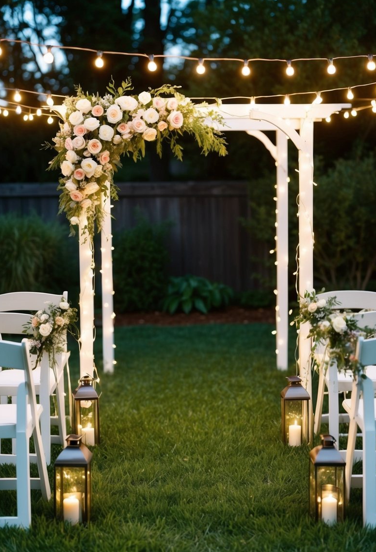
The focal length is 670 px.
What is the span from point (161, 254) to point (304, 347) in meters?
5.07

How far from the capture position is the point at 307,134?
206 inches

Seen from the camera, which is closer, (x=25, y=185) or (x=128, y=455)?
(x=128, y=455)

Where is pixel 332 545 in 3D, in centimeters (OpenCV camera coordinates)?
(65, 122, 300)

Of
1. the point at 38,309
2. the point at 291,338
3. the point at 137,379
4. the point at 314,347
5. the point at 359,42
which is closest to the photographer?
the point at 314,347

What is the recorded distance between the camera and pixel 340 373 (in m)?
4.17

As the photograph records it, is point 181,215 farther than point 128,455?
Yes

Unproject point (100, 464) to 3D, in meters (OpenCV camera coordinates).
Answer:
(-0.54, 1.16, 4.11)

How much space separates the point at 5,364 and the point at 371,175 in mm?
7228

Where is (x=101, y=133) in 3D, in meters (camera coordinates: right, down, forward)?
(-0.56, -0.92, 4.31)

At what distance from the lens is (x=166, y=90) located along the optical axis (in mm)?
4448

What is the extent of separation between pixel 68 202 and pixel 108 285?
68.8 inches

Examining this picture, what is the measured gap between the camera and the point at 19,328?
4241 millimetres

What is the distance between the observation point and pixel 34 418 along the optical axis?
11.1 feet

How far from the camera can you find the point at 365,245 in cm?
953

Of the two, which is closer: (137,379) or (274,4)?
(137,379)

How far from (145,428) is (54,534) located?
1.72 metres

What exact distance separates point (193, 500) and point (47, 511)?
0.77 m

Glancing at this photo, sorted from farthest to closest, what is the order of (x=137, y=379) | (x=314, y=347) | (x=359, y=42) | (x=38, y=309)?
1. (x=359, y=42)
2. (x=137, y=379)
3. (x=38, y=309)
4. (x=314, y=347)

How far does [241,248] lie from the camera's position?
1058cm

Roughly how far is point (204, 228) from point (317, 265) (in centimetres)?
188

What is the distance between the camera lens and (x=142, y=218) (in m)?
10.0

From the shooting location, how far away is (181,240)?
34.6 ft
